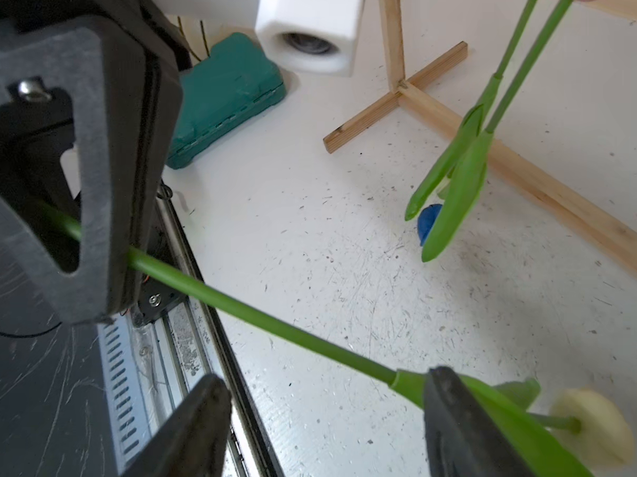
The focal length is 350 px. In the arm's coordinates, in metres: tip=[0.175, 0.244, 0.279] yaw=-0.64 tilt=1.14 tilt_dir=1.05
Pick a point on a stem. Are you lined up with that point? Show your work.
Stem: at (145, 263)
Spot straight below the gripper: (397, 460)
Offset right in the picture ~ -0.054 m
Offset up in the picture ~ 0.033 m
Picture right, in the arm's axes = (cos(yaw), sin(yaw)) = (cos(-0.64), sin(-0.64)) = (0.802, -0.597)
Picture up, in the arm's axes = (-sin(yaw), cos(yaw)) = (0.597, 0.802)
Move = offset right * picture right + offset up * picture up = -0.054 * (0.802, -0.597) + 0.033 * (0.597, 0.802) = (-0.024, 0.059) m
Goal = tip + move = (0.175, 0.244) + (-0.024, 0.059) = (0.151, 0.303) m
Length of the move = sqrt((-0.024)**2 + 0.059**2) = 0.064 m
Lined up (within 0.02 m)? 0.064 >= 0.02, so no
